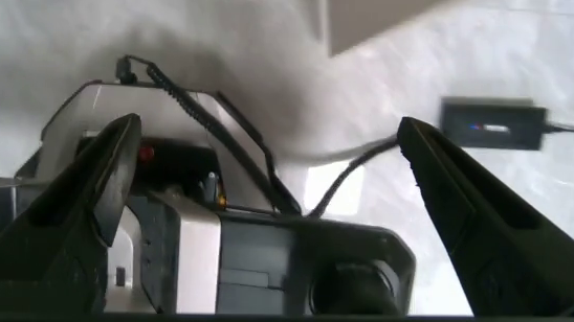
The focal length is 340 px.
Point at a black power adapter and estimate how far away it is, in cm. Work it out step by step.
Position in the image: (482, 123)
Endpoints: (509, 149), (512, 101)
Apparent size = √((512 − 509)² + (149 − 101)²) = 48 px
Actual size ≈ 11.3 cm
Depth = focal length × actual size ÷ apparent size = 340 × 11.3 ÷ 48 = 80.0 cm
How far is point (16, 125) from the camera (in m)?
0.889
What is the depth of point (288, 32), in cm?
77.1
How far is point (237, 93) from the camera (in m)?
0.812
